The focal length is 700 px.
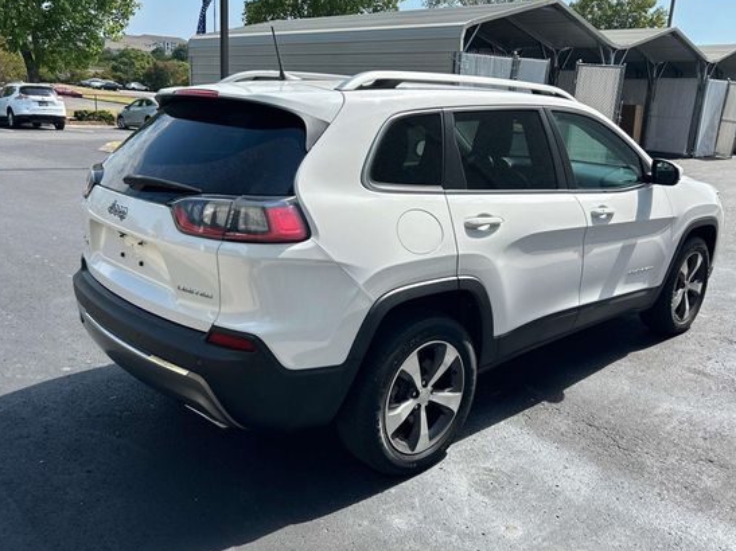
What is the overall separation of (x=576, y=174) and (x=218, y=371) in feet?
7.95

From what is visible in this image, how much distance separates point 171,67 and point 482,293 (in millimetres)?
82068

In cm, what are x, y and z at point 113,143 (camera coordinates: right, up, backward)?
(-729, 380, -1995)

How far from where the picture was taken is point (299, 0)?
34.6m

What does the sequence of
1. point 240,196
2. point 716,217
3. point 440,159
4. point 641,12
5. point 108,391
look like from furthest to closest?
point 641,12
point 716,217
point 108,391
point 440,159
point 240,196

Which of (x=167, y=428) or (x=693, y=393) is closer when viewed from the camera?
(x=167, y=428)

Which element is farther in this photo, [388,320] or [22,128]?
[22,128]

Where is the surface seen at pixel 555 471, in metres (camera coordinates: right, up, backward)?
(0.91, -0.95, -3.39)

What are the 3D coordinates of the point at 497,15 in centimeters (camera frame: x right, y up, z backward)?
(290, 585, -1555)

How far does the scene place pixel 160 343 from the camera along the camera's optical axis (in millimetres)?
2793

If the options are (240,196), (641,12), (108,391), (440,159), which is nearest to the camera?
(240,196)

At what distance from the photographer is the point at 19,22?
28.6 m

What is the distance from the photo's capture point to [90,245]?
346cm

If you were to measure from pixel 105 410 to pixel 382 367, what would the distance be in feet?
5.64

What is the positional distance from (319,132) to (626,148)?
2474 mm

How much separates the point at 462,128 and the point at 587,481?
5.88 feet

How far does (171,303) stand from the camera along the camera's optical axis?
2834mm

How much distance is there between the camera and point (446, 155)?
3.24 m

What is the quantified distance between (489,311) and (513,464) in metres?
0.76

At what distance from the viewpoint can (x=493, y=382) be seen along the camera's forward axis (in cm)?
440

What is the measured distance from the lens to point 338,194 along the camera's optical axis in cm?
277

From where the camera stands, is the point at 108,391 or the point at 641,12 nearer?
the point at 108,391

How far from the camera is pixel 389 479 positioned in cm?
326
